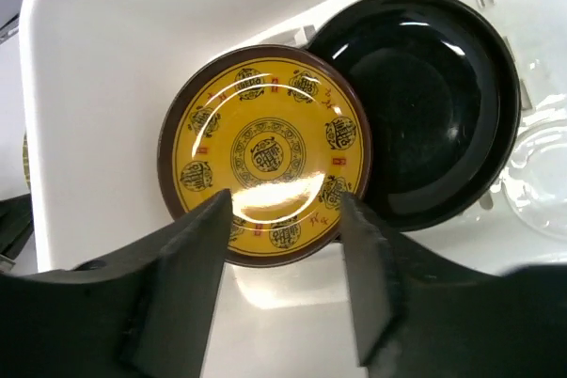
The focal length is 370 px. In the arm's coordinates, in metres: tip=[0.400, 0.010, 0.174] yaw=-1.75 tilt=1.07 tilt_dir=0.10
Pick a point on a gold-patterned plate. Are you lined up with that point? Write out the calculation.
Gold-patterned plate: pixel (266, 124)
Going straight down, the gripper lands at: (375, 200)
Error right in the picture ≈ -0.064 m
Error up in the picture ≈ 0.052 m
Picture right, in the arm's axes = (cos(yaw), sin(yaw)) = (cos(-1.75), sin(-1.75)) = (-0.178, -0.984)
Picture up, in the arm's axes = (-sin(yaw), cos(yaw)) = (0.984, -0.178)
Move = error right × picture right + error up × picture up = -0.064 × (-0.178, -0.984) + 0.052 × (0.984, -0.178) = (0.063, 0.054) m
Goal = tip + move = (0.400, 0.010) + (0.063, 0.054) = (0.463, 0.064) m
Length of the move = √(0.063² + 0.054²) = 0.083 m
Lined up (within 0.02 m)? 0.083 ≥ 0.02, so no
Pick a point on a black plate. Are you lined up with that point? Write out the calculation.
Black plate: pixel (429, 68)
Going straight down, the gripper lands at: (375, 200)
Error right in the picture ≈ 0.044 m
Error up in the picture ≈ 0.082 m
Picture right, in the arm's axes = (cos(yaw), sin(yaw)) = (cos(-1.75), sin(-1.75)) = (-0.178, -0.984)
Picture up, in the arm's axes = (-sin(yaw), cos(yaw)) = (0.984, -0.178)
Move = error right × picture right + error up × picture up = 0.044 × (-0.178, -0.984) + 0.082 × (0.984, -0.178) = (0.073, -0.058) m
Goal = tip + move = (0.400, 0.010) + (0.073, -0.058) = (0.473, -0.048) m
Length of the move = √(0.073² + (-0.058)²) = 0.093 m
Lined up (within 0.02 m)? 0.093 ≥ 0.02, so no
